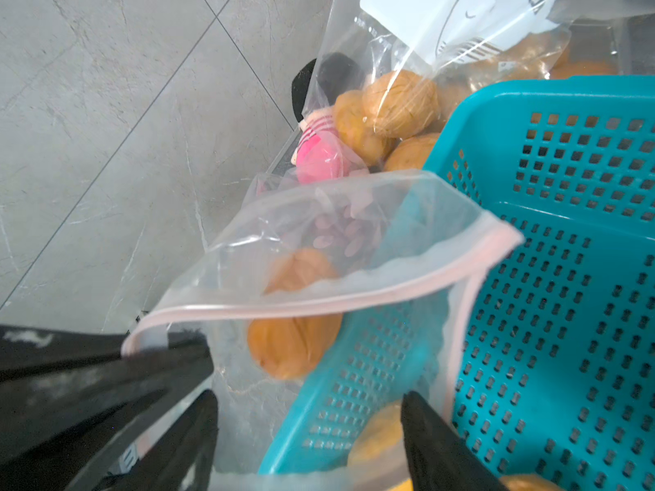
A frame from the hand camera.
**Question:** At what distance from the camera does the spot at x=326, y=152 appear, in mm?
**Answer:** Maybe 338 mm.

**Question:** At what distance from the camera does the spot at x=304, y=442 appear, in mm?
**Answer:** Maybe 194 mm.

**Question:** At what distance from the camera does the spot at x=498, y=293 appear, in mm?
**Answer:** Maybe 255 mm.

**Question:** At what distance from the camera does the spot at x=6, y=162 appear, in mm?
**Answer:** Maybe 302 mm.

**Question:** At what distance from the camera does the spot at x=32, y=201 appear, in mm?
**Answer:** Maybe 331 mm.

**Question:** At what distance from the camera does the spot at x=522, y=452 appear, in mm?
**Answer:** Maybe 211 mm.

